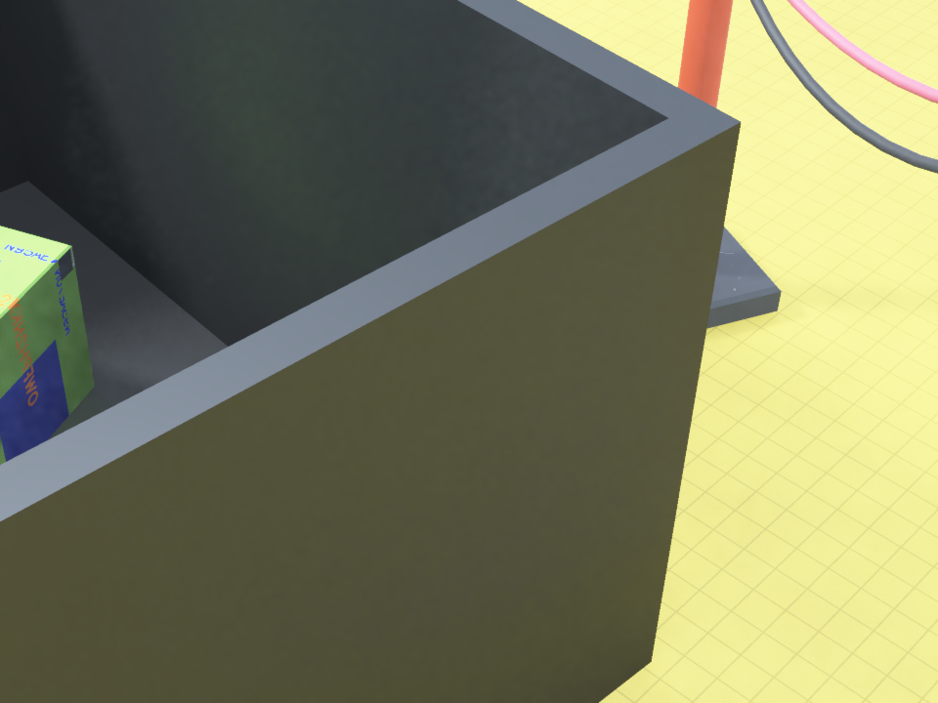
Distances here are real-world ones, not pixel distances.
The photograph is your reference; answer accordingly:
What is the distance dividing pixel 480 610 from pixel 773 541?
188mm

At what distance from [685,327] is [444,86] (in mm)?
104

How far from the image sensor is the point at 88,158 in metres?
0.694

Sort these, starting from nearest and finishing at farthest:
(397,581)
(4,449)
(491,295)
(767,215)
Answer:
(491,295) → (397,581) → (4,449) → (767,215)

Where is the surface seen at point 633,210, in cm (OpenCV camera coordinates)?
(4.1, -3.5, 39.8)

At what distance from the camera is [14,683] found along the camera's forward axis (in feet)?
1.068

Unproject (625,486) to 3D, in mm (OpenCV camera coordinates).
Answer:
(46, 40, 473)

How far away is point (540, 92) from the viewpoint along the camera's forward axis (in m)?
0.446

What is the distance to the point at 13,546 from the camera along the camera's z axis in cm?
30.5

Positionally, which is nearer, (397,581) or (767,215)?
(397,581)

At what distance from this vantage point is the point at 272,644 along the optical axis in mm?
384

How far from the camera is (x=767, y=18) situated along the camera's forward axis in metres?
0.586

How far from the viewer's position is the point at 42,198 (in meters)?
0.747

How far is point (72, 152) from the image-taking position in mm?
704

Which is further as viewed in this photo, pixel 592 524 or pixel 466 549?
pixel 592 524

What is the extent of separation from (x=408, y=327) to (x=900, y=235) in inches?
17.76

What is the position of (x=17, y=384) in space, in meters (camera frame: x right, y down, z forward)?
(-0.167, 0.012, 0.591)

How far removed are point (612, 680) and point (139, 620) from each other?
0.235 metres

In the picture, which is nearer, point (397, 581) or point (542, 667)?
point (397, 581)

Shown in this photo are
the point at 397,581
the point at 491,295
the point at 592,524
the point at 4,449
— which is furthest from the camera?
the point at 4,449

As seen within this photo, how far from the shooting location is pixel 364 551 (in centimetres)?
39.2

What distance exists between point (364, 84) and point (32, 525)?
24.1cm

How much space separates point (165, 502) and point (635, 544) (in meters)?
0.205
